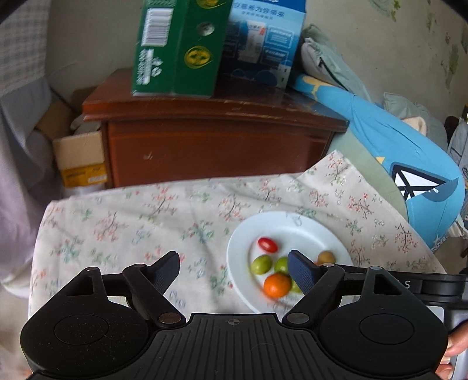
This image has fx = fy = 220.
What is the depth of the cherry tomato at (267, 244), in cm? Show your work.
Physical size ≈ 3.2 cm
Edges: (259, 239), (277, 251)
Apparent size = √((277 - 259)² + (251 - 239)²) = 22 px
Depth = focal length · physical size / apparent size = 220 · 3.2 / 22 = 32.0 cm
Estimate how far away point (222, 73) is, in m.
0.495
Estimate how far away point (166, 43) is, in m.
0.209
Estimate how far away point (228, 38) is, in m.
0.433
